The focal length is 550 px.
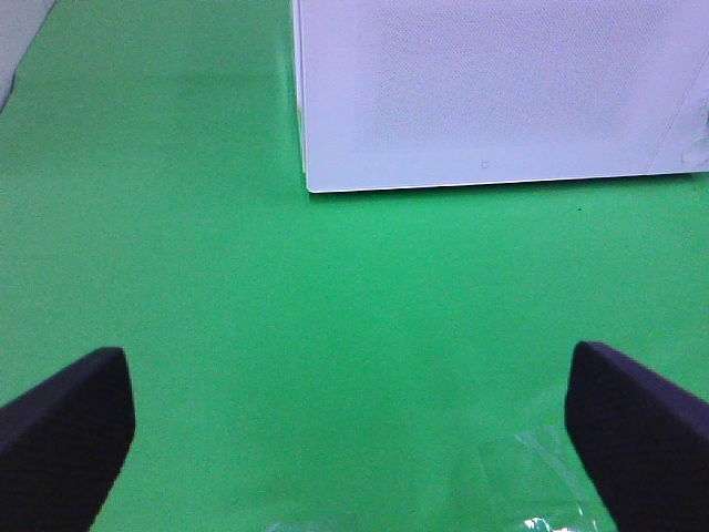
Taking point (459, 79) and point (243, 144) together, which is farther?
point (243, 144)

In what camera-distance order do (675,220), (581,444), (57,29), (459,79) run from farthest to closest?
(57,29)
(675,220)
(459,79)
(581,444)

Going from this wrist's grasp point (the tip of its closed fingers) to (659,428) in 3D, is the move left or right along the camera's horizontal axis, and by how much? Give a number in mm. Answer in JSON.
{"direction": "right", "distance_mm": 50}

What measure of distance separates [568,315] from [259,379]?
24.6cm

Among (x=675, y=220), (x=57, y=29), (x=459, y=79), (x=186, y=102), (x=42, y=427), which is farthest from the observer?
(x=57, y=29)

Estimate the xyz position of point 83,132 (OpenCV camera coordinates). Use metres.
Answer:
(-0.284, -0.116, 0.583)

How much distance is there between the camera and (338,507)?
13.38 inches

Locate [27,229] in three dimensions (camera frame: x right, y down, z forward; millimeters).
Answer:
(-288, -10, 489)

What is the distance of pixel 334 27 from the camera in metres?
0.385

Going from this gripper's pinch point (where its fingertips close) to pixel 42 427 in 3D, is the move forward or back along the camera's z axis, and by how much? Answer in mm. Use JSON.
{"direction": "back", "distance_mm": 33}

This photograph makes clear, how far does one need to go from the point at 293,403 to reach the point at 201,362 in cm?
7.7

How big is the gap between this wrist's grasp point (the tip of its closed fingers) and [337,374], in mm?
286

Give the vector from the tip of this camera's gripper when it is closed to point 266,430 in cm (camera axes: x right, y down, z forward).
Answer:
(-5.8, 9.6, 25.0)

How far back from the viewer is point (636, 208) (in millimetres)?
520

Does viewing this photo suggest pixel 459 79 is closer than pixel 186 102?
Yes

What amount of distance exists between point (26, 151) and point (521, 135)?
0.487m

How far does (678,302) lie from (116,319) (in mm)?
449

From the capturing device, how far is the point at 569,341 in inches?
16.58

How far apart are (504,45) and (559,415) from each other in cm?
27.5

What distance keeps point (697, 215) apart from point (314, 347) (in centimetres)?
38.1

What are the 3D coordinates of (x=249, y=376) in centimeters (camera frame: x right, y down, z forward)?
(-7.4, 9.8, 39.8)

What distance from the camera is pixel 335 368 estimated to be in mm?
403

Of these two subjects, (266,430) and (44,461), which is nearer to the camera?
(44,461)

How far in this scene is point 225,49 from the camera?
27.55 inches

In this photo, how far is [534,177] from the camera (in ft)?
1.730

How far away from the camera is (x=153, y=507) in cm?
33.8

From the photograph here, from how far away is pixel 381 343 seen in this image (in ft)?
1.371
